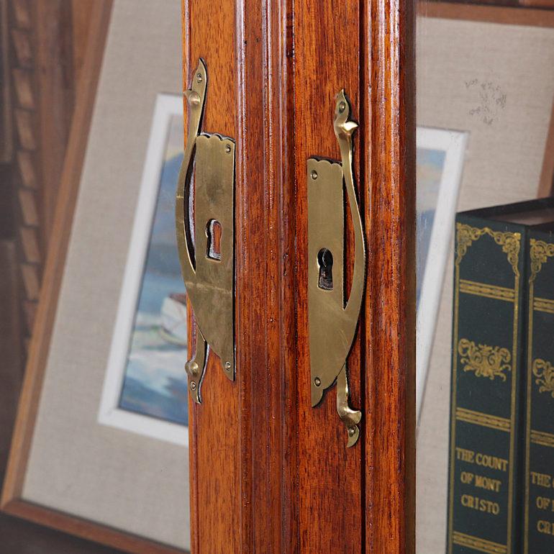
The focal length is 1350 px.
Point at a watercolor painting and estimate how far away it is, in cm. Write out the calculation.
Pixel: (160, 309)
Opposite edges: (154, 416), (173, 114)
Size in pixels = √((173 − 154)² + (416 − 114)²) = 303 px
Physical size ≈ 18.3 cm
Depth = focal length × physical size ÷ size in pixels = 1350 × 18.3 ÷ 303 = 81.5 cm
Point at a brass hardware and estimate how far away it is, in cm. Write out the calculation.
Pixel: (330, 272)
Opposite edges: (342, 91), (347, 444)
Size in pixels = √((347 − 342)² + (444 − 91)²) = 353 px
Physical size ≈ 18.9 cm
Depth = focal length × physical size ÷ size in pixels = 1350 × 18.9 ÷ 353 = 72.3 cm
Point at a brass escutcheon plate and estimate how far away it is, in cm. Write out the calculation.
Pixel: (207, 238)
Opposite edges: (198, 402), (201, 60)
Size in pixels = √((201 − 198)² + (402 − 60)²) = 342 px
Physical size ≈ 19.4 cm
Depth = focal length × physical size ÷ size in pixels = 1350 × 19.4 ÷ 342 = 76.6 cm
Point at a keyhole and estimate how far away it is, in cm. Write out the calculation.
Pixel: (325, 269)
Opposite edges: (324, 248), (326, 290)
Size in pixels = √((326 − 324)² + (290 − 248)²) = 42 px
Physical size ≈ 2.2 cm
Depth = focal length × physical size ÷ size in pixels = 1350 × 2.2 ÷ 42 = 70.7 cm
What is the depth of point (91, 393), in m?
0.841
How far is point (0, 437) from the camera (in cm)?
87.3
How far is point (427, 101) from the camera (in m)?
0.684
